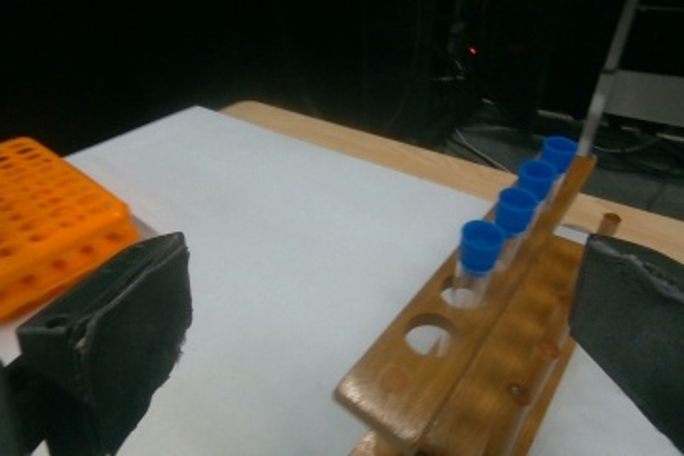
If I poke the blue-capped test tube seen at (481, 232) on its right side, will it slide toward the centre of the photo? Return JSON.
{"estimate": "yes"}
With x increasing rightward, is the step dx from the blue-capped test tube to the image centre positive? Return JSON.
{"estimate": "no"}
